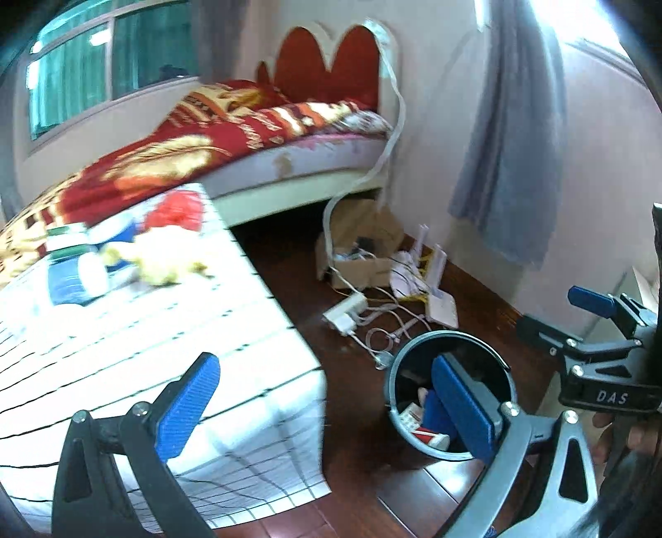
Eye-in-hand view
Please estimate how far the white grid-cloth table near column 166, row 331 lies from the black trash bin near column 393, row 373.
Approximately 314 mm
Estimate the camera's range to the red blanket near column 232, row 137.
Approximately 535 mm
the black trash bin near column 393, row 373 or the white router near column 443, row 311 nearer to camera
The black trash bin
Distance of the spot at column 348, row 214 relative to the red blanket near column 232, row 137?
Approximately 549 mm
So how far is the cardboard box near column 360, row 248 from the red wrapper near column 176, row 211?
Approximately 792 mm
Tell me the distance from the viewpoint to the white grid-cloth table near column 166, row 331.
Approximately 178 mm
